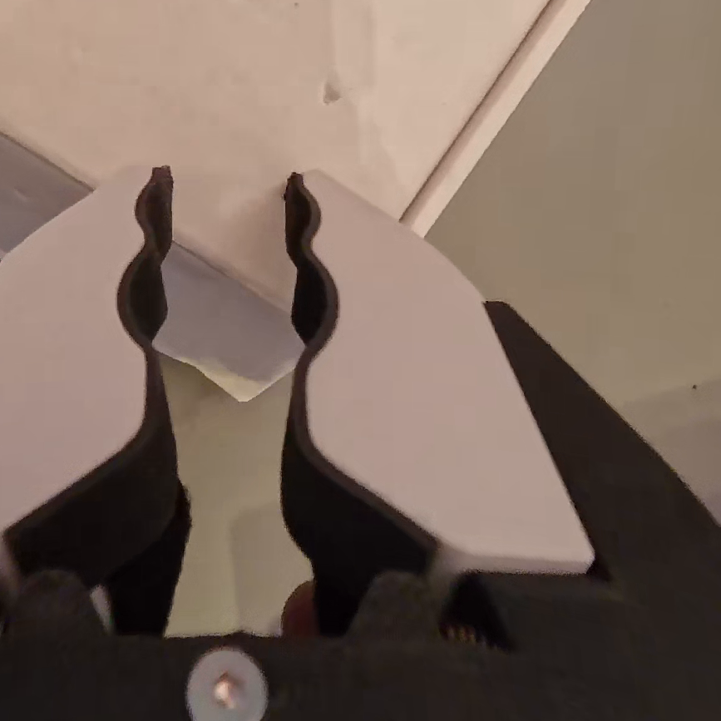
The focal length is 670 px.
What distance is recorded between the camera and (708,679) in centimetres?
6.7

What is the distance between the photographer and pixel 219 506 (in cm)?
21.6

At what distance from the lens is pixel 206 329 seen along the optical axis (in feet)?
0.561

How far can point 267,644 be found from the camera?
57 mm

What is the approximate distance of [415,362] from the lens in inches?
3.47

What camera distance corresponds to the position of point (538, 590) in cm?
7.0

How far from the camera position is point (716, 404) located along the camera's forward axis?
24.0cm
